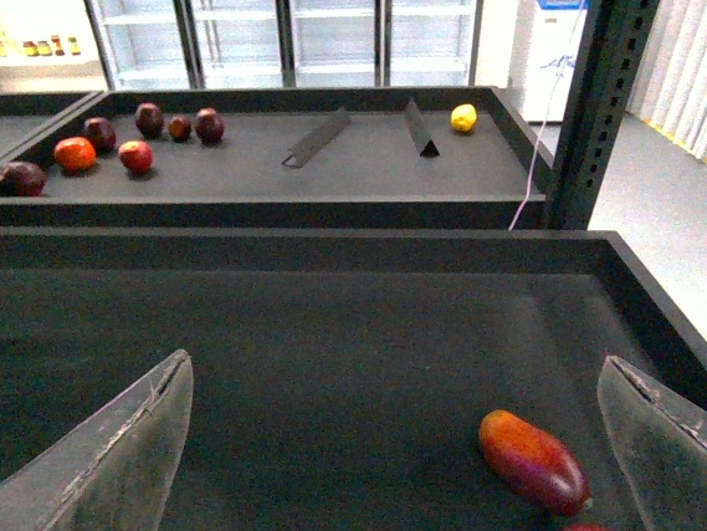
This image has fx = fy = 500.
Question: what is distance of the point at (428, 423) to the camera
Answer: 0.575 m

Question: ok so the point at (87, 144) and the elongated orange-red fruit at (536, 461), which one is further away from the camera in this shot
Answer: the point at (87, 144)

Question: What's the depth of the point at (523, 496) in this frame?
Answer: 0.484 m

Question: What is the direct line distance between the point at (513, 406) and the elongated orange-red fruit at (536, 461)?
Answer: 0.117 m

